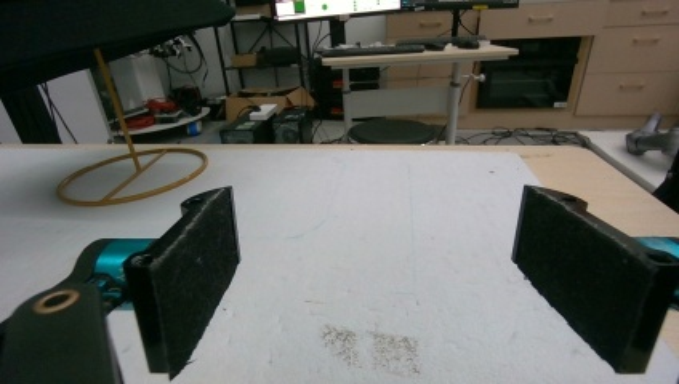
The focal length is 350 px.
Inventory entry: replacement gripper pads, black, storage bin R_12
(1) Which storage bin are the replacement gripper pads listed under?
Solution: They're listed under storage bin R_12.
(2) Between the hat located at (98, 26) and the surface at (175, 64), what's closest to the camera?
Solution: The hat located at (98, 26)
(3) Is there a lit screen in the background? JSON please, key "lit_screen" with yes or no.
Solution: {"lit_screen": "yes"}
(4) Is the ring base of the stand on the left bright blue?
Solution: No, the ring base is a yellowish gold-brown.
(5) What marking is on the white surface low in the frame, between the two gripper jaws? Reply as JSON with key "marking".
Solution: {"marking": "two patches of brownish specks"}
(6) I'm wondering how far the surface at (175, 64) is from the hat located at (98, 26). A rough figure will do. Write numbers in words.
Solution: Three hundred thirty-seven centimetres
